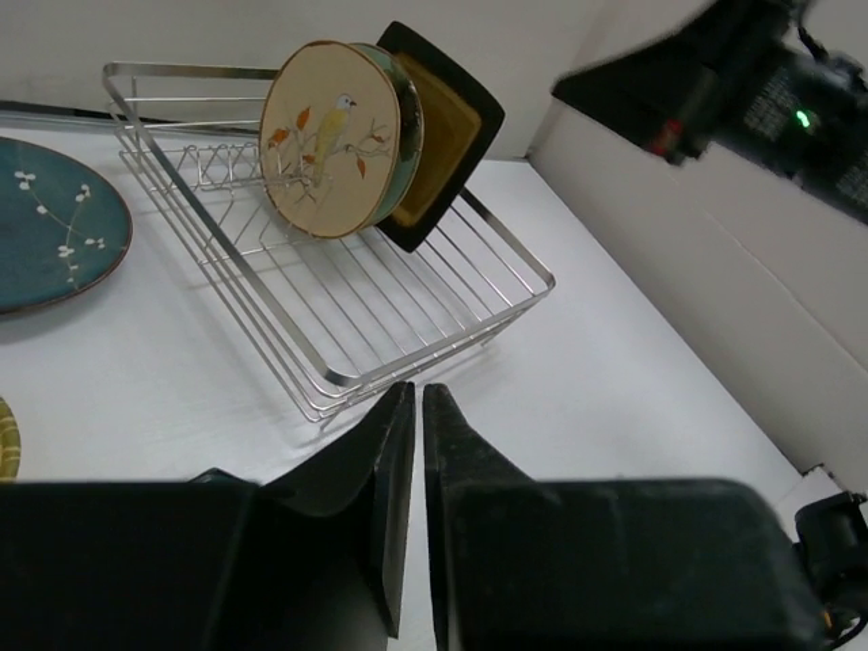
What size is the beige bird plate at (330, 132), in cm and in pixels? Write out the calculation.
True size ≈ 19.3 cm
Opposite edges: (321, 236), (337, 42)
Size in pixels = √((337 − 321)² + (236 − 42)²) = 195 px
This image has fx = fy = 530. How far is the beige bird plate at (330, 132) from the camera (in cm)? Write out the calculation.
Distance = focal length × true size ÷ size in pixels = 530 × 19.3 ÷ 195 = 52.5 cm
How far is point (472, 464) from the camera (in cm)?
8.6
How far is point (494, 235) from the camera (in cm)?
79.2
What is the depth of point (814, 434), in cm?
75.9
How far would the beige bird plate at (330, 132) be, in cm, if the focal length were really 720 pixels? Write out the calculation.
Distance = focal length × true size ÷ size in pixels = 720 × 19.3 ÷ 195 = 71.3 cm
